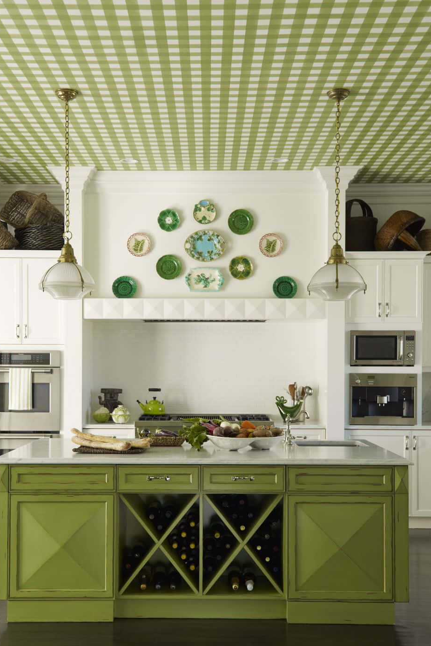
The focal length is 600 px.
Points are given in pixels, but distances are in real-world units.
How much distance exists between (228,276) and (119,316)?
1.05 m

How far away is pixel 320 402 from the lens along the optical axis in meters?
5.59

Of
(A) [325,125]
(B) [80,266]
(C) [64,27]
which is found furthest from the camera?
(A) [325,125]

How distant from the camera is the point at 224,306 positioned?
5402 mm

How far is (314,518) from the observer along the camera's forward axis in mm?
3360

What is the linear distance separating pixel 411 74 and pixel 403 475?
2.33 metres

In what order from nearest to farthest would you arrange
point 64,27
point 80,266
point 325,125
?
point 64,27
point 80,266
point 325,125

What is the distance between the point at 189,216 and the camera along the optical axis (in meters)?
5.51

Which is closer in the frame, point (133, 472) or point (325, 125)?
point (133, 472)

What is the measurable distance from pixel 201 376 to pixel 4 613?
293cm

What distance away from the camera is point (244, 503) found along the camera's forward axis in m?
3.54

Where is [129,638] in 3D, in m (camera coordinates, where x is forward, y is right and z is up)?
(3.17, -0.45, -1.66)

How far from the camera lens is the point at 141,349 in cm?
595

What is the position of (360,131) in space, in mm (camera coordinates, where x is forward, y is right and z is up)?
(4495, 1089, 1432)

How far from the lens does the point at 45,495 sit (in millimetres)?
3366

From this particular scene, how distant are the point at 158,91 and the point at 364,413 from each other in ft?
10.6

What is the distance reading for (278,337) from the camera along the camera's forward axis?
595 centimetres

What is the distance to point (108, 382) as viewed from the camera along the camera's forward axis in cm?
594

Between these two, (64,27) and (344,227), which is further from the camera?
(344,227)

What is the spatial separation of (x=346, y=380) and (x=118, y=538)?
2.71 meters

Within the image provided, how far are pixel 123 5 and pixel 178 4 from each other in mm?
262

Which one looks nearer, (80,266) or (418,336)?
(80,266)

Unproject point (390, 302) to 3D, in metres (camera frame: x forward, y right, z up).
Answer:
(5.37, 1.57, 0.19)
